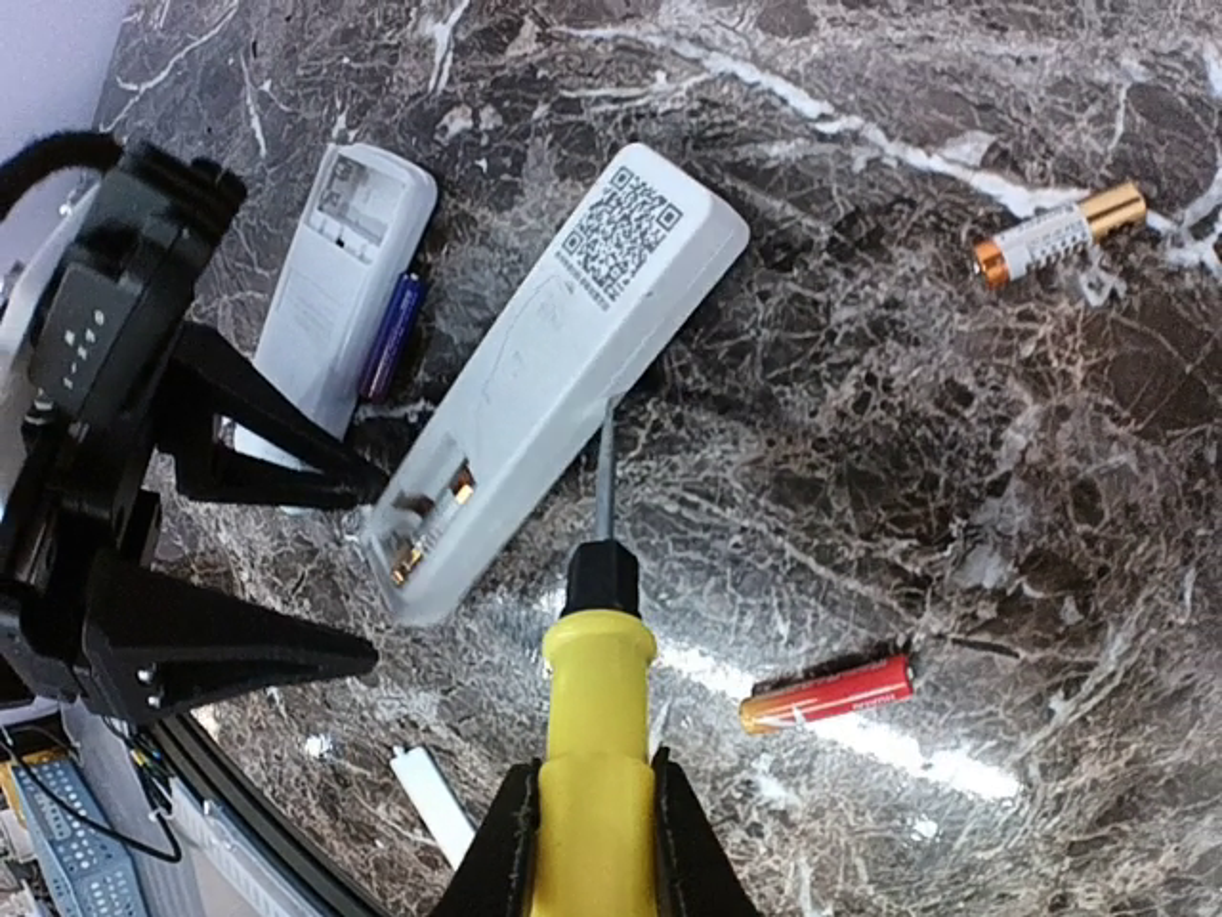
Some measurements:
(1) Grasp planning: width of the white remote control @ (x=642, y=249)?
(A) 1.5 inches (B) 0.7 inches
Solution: (A)
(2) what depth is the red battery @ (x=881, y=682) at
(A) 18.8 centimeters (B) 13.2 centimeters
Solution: (B)
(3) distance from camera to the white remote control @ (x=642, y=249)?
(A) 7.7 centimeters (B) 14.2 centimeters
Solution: (B)
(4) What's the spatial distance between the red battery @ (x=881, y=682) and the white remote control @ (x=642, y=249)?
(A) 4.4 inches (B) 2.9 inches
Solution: (A)
